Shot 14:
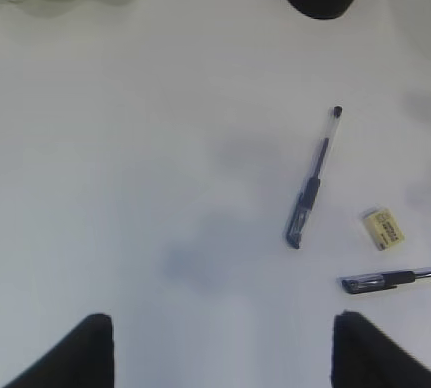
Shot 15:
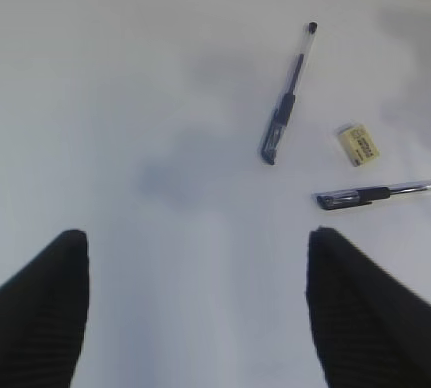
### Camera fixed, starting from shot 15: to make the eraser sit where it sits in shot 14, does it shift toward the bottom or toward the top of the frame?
Toward the bottom

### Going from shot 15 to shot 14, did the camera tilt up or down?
Up

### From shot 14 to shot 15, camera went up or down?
Down

